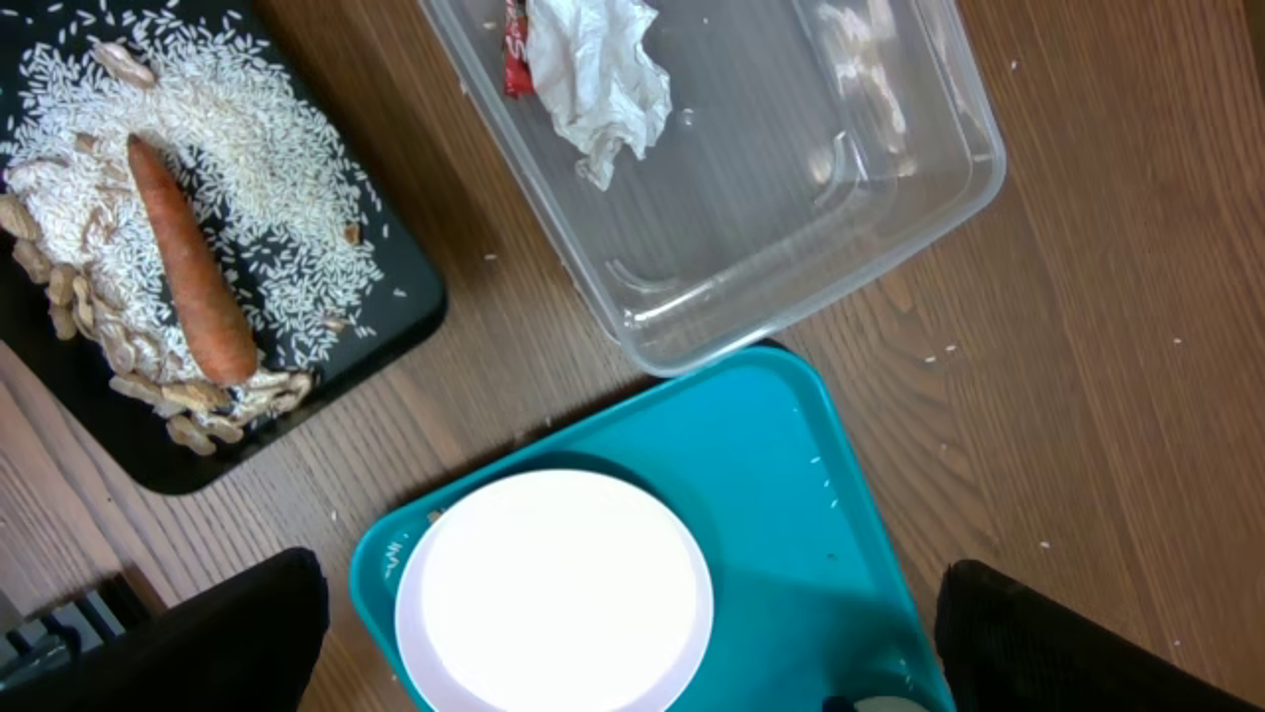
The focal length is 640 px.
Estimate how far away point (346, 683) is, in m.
0.38
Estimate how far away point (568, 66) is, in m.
0.29
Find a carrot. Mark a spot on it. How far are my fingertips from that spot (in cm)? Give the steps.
Where the fingertips would meet: pixel (629, 585), depth ≈ 9.5 cm
Carrot: pixel (212, 319), depth ≈ 31.2 cm
Forward = object depth - fingertip depth = 31.2 - 9.5 = 21.7 cm
Right of the fingertips ≈ -20.7 cm
Down from the fingertips ≈ -5.3 cm
Distance = √(forward² + right² + down²) = √(21.7² + (-20.7)² + (-5.3)²) = 30.5 cm
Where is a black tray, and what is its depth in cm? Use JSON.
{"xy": [68, 364], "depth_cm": 32.3}
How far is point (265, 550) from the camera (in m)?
0.37
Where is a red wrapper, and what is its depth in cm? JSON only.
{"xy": [520, 88], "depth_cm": 32.1}
